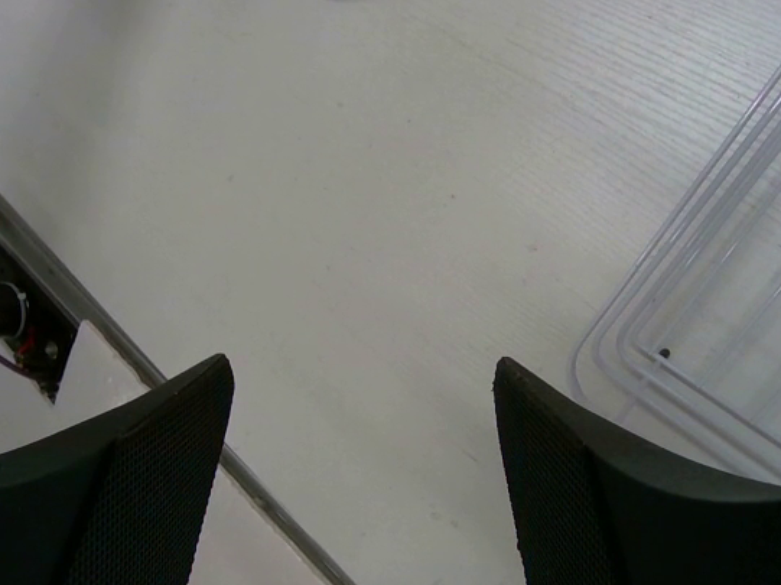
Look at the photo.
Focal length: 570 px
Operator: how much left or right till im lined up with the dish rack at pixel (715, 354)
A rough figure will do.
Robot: 191 mm to the right
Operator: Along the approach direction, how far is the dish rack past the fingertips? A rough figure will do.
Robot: 98 mm
